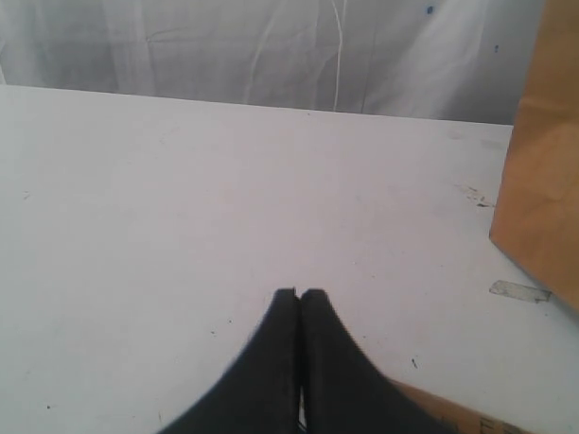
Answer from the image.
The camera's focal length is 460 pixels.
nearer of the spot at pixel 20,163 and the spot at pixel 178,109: the spot at pixel 20,163
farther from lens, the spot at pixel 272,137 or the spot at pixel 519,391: the spot at pixel 272,137
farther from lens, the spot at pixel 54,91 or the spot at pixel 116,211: the spot at pixel 54,91
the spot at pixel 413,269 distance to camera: 415 mm
